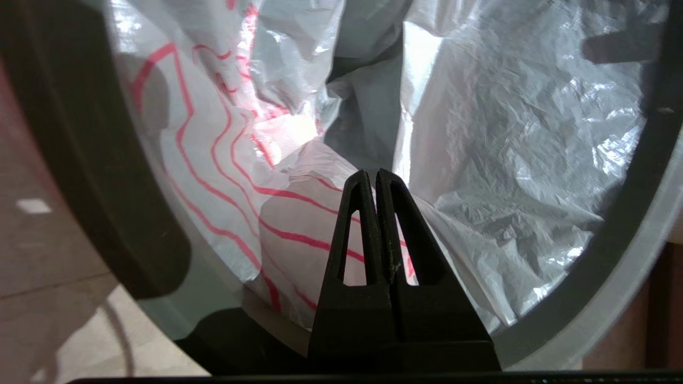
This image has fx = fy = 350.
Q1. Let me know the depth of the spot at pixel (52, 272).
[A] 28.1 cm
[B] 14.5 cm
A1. [A] 28.1 cm

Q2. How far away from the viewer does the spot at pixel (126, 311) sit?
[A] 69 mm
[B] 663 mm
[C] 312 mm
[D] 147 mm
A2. [C] 312 mm

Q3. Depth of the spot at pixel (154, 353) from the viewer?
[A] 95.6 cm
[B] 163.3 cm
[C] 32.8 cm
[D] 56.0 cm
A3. [C] 32.8 cm

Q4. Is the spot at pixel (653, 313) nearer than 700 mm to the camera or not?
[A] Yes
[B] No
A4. [B] No

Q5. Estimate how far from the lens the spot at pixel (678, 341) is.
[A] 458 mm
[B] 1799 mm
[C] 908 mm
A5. [C] 908 mm

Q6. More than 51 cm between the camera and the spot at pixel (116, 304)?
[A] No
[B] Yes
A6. [A] No

